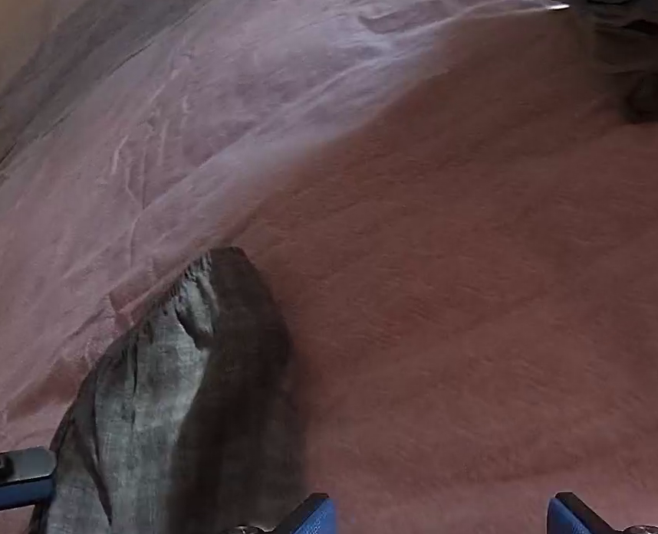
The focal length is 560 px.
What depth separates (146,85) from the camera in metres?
0.746

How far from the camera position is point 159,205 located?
47.4 cm

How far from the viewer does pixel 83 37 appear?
1.092 m

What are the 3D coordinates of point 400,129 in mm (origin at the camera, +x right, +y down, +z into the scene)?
(42, -86, 347)

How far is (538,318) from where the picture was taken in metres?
0.221

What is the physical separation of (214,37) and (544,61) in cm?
50.1

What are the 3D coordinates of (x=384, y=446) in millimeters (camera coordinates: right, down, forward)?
(21, 70, 217)

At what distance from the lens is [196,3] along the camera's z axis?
93.0cm

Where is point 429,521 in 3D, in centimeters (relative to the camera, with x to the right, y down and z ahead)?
(3.3, 8.9, 18.4)

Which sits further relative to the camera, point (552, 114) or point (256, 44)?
point (256, 44)

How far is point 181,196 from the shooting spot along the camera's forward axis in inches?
18.17

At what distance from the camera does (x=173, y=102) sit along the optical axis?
1.958ft

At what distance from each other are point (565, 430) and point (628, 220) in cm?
10.1

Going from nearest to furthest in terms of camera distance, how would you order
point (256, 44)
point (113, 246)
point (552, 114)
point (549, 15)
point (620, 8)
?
point (620, 8) → point (552, 114) → point (549, 15) → point (113, 246) → point (256, 44)

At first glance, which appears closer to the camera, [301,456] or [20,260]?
[301,456]

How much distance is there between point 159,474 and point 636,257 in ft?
0.751

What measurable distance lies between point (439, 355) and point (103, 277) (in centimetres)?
32.4

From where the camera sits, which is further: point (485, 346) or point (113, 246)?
point (113, 246)

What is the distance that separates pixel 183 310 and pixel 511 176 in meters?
0.184

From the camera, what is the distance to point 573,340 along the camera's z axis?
205mm

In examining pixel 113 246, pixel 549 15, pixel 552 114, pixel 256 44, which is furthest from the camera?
pixel 256 44

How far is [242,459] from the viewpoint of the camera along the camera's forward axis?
22.8 cm

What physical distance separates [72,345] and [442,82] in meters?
0.324
